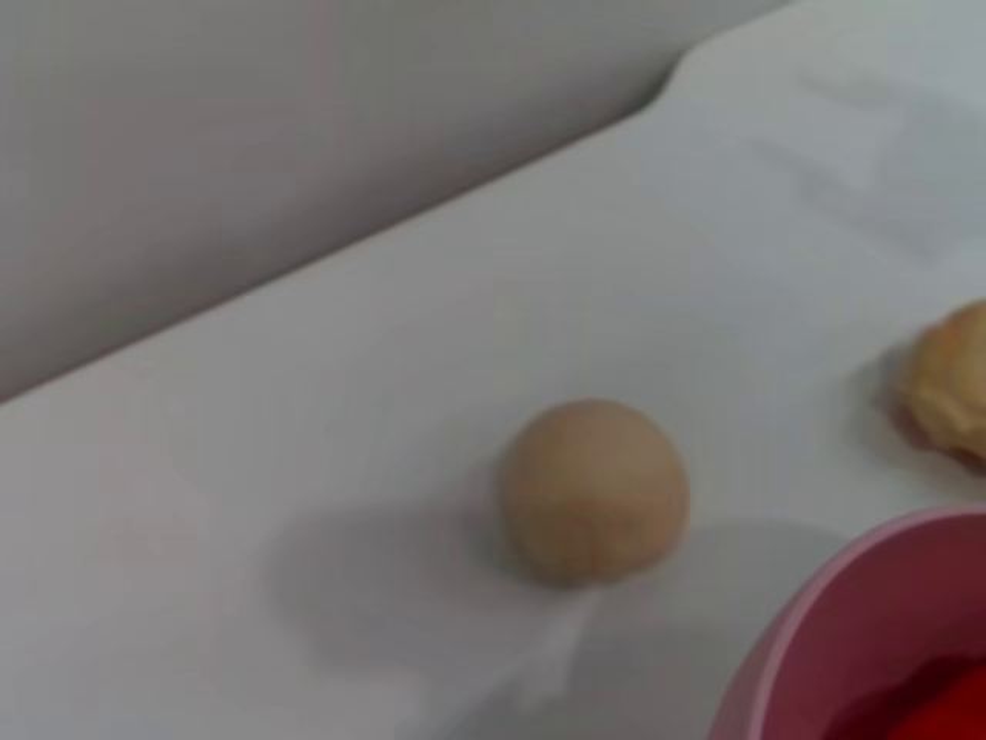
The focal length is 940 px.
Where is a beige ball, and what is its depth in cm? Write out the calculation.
Location: (593, 477)
Opposite edges: (506, 525), (678, 456)
Span in the image = √((678 - 506)² + (525 - 456)²) = 185 px
Actual span ≈ 6.0 cm
Depth = focal length · actual span / span in the image = 940 · 6.0 / 185 = 30.5 cm
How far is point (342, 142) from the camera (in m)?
0.387
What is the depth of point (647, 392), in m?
0.357
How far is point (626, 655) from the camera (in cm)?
30.0
